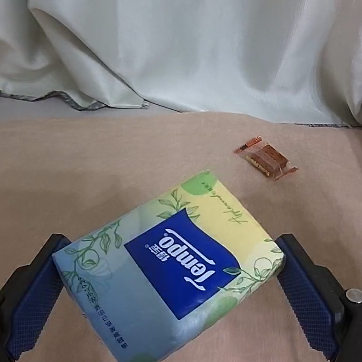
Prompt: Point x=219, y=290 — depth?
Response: Around 8.9 cm

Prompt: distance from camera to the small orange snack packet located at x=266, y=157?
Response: Around 29.7 cm

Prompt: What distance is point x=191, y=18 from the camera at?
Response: Around 28.9 cm

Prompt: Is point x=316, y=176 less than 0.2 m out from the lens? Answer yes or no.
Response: No

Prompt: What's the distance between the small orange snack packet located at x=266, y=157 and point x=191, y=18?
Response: Around 18.1 cm

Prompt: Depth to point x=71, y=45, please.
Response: Around 25.7 cm

